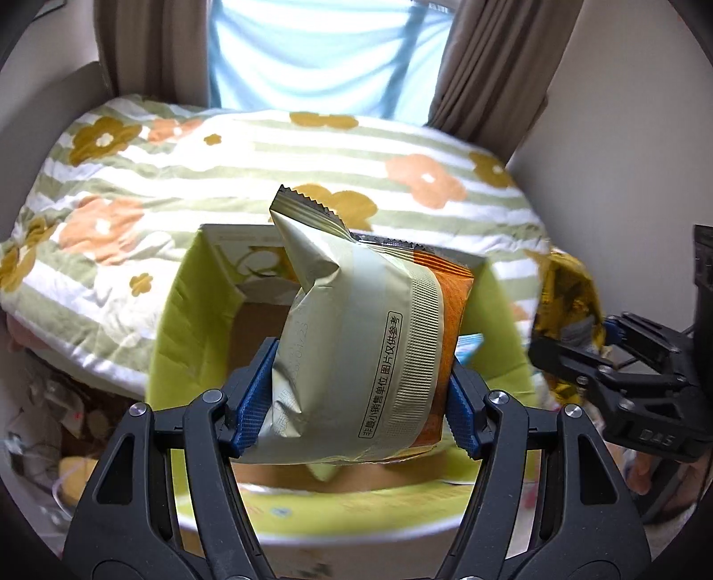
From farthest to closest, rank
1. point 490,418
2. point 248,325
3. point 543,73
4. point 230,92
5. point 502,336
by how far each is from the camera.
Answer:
point 230,92 > point 543,73 > point 248,325 > point 502,336 > point 490,418

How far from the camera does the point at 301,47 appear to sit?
91.5cm

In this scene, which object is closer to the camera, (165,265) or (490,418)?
(490,418)

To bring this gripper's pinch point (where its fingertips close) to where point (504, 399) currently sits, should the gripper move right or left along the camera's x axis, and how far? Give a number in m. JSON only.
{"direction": "right", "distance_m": 0.047}

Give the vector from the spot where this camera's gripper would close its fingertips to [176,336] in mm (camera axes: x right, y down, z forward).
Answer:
(-145, 17, 52)

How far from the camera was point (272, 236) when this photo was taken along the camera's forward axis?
25.1cm

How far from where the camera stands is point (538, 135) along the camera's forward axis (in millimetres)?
986

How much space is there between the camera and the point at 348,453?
8.1cm

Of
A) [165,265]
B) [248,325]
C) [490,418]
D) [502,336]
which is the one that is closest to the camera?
[490,418]

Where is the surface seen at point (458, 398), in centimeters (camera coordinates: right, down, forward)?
(3.4, 4.2, 8.0)

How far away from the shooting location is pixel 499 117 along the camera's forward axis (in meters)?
1.060

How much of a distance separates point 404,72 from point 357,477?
4.816 feet

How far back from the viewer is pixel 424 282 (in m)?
0.094

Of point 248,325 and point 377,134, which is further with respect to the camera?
point 377,134

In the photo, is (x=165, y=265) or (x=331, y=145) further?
(x=331, y=145)

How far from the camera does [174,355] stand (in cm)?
17.5

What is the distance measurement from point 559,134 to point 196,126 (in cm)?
150.3

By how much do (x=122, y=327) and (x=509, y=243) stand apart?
3.477 feet

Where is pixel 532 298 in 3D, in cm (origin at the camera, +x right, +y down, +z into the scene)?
(45.6, 6.7, 60.3)

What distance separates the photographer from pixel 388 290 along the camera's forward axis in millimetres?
86

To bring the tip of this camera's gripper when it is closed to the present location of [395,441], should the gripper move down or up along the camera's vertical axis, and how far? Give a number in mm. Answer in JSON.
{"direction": "down", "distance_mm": 26}

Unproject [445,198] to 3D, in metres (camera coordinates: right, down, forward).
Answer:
(0.290, -0.239, 0.834)

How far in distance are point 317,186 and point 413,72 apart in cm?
89.0

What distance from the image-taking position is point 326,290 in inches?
3.30

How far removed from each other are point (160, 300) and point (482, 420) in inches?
22.82

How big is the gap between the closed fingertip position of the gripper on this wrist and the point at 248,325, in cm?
21.3

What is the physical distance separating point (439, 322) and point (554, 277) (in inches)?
3.01
